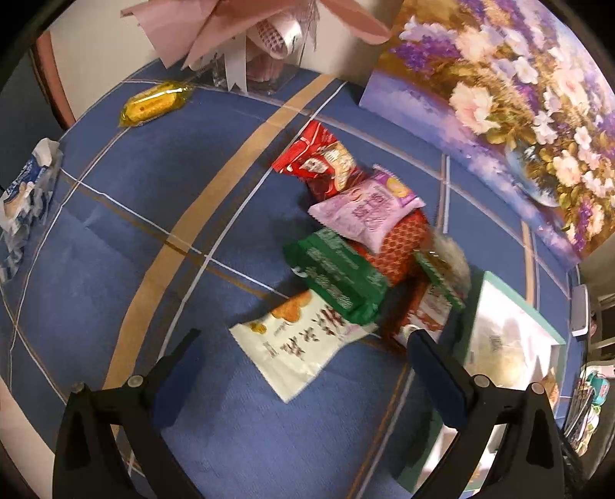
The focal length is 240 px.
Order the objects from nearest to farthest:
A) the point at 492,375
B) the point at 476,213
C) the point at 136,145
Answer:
the point at 492,375
the point at 136,145
the point at 476,213

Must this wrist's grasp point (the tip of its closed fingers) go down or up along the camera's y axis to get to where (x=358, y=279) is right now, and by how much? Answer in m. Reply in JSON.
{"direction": "up", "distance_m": 0.024}

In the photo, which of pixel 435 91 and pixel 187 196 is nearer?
pixel 187 196

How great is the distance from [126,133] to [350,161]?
0.301 metres

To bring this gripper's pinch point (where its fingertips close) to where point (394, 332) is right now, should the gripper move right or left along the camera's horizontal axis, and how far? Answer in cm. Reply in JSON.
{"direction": "right", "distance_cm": 6.8}

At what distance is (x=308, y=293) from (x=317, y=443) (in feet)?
0.403

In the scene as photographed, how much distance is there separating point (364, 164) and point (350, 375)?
0.714ft

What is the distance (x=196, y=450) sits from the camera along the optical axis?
128 mm

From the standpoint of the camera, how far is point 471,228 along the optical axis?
9.71 inches

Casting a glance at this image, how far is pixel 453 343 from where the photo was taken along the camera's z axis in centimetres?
19.1

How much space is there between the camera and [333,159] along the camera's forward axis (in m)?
0.177

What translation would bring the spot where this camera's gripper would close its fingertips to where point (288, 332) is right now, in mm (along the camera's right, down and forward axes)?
(-13, 13, 27)

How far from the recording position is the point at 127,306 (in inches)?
6.11

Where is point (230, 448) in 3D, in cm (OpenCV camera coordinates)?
(-5.9, 14.4, 13.4)

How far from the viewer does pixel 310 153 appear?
0.178 metres

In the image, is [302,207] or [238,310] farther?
[302,207]

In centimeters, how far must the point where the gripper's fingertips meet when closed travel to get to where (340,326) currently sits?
4.2

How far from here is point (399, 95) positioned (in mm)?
252

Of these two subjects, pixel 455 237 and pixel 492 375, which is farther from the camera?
pixel 455 237

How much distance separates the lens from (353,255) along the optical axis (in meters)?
0.176

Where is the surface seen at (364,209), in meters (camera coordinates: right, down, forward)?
(0.046, -0.042, 0.177)

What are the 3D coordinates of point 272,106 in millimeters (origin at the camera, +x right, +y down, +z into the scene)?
(-45, -208, 261)

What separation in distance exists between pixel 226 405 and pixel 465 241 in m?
0.298

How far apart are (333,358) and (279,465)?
103 millimetres

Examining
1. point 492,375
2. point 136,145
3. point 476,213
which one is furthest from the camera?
point 476,213

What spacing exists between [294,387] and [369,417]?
73 millimetres

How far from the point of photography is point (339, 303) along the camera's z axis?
15.6cm
